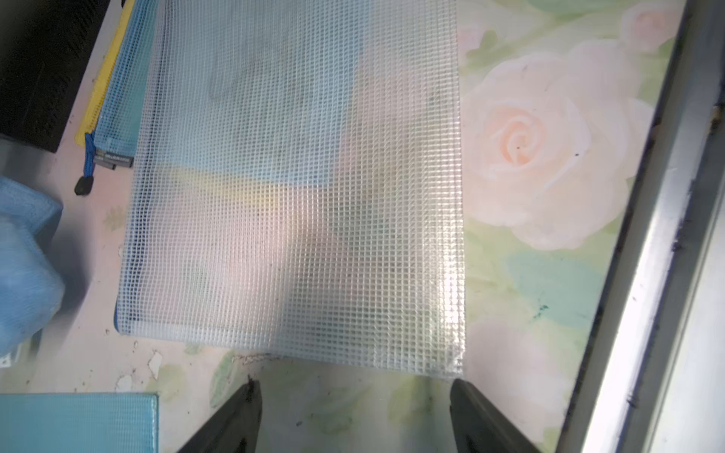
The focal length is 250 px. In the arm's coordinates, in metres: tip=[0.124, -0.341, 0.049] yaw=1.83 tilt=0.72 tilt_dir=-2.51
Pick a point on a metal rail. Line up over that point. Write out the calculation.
Metal rail: at (648, 275)
Going straight down, the gripper lands at: (376, 361)
Gap right in the picture ≈ 0.114 m
Gap up in the picture ≈ 0.039 m
Picture right, in the arm's axes = (cos(yaw), sin(yaw)) = (cos(1.83), sin(1.83)) = (-0.256, 0.967)
Picture up, in the arm's axes = (-sin(yaw), cos(yaw)) = (-0.967, -0.256)
Move = gap right × picture right + gap up × picture up = 0.114 × (-0.256, 0.967) + 0.039 × (-0.967, -0.256) = (-0.067, 0.100) m
Goal = tip + move = (0.124, -0.341) + (-0.067, 0.100) = (0.057, -0.241) m
Length of the move = √((-0.067)² + 0.100²) = 0.120 m
Lined up already (within 0.02 m)? 0.120 ≥ 0.02, so no
